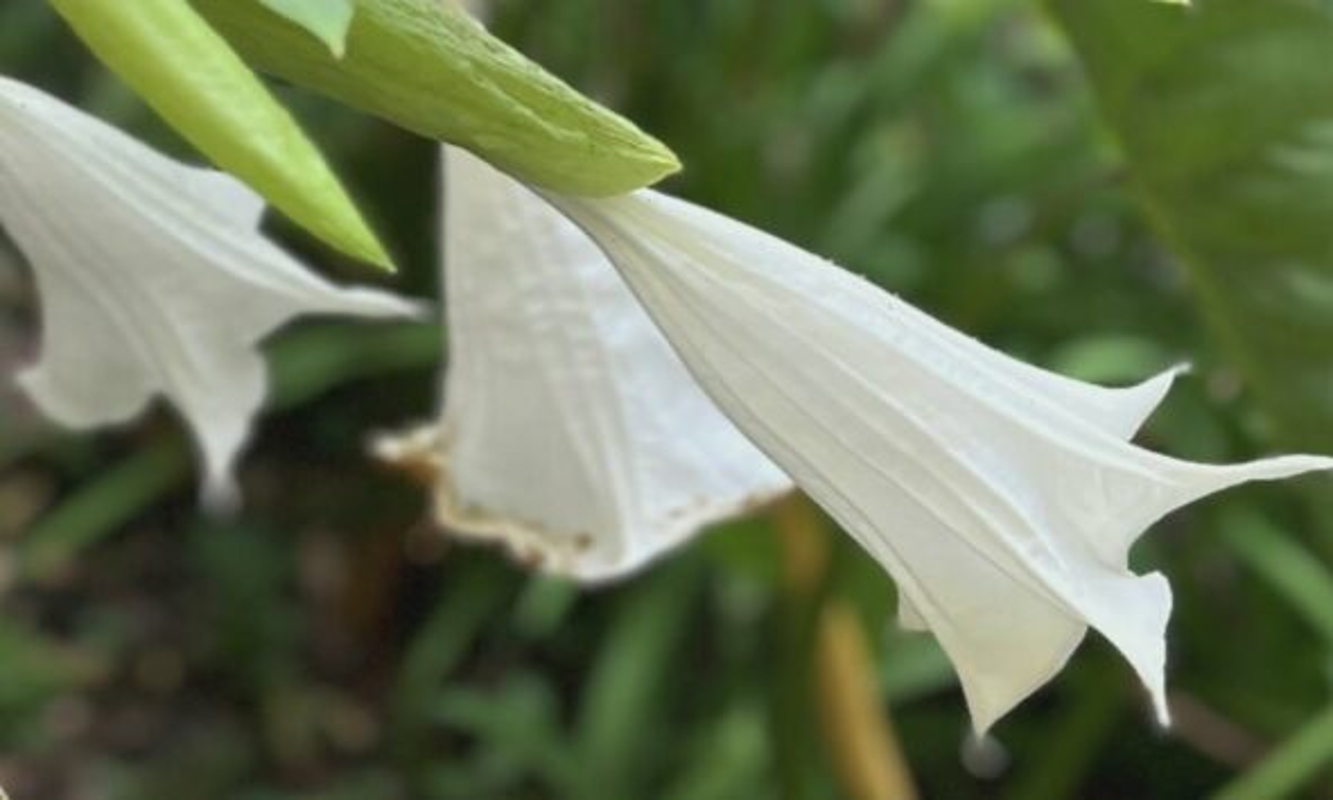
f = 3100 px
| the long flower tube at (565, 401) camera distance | 0.823 m |
